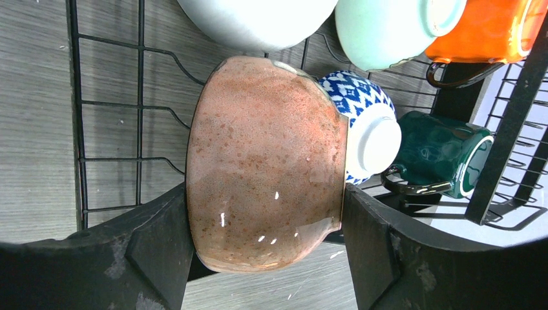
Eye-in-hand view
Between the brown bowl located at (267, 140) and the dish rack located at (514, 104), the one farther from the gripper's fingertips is the dish rack.
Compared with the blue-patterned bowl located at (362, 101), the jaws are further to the left in the image.
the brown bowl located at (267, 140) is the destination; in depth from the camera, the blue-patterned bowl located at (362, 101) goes closer
